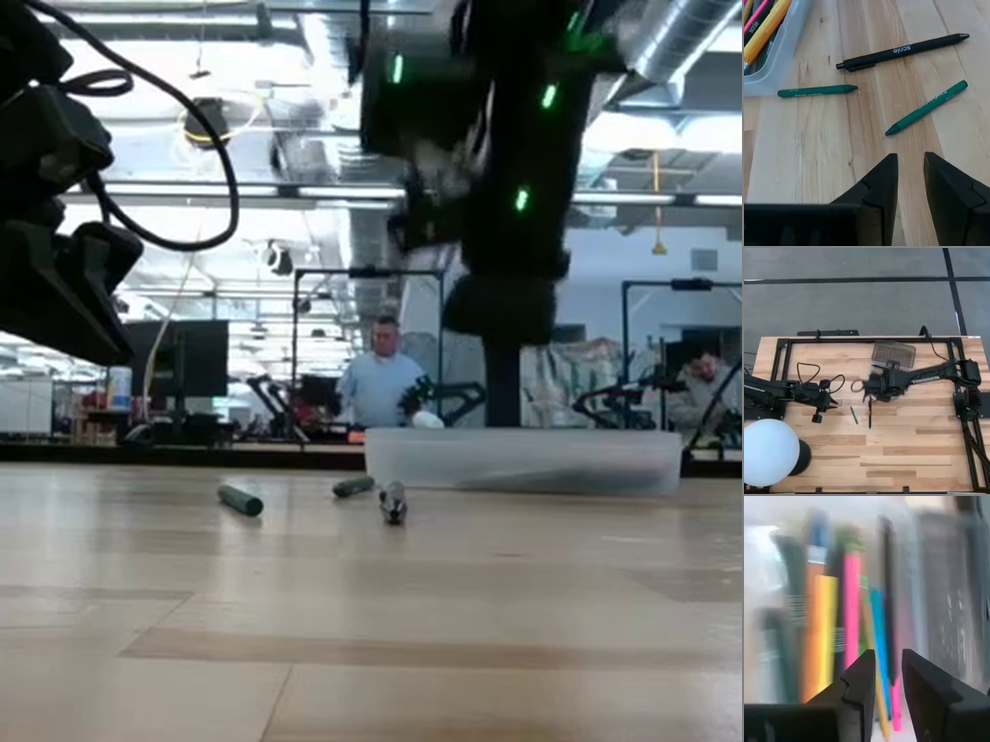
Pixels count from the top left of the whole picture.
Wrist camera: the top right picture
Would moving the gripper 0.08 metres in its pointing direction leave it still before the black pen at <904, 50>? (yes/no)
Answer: Yes
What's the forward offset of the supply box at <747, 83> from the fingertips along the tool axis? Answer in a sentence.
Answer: The gripper's remaining advance to be level with the supply box at <747, 83> is 0.12 metres.
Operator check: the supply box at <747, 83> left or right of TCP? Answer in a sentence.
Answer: The lateral correction needed for the supply box at <747, 83> is to the left.
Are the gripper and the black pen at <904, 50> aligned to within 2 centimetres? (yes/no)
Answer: No
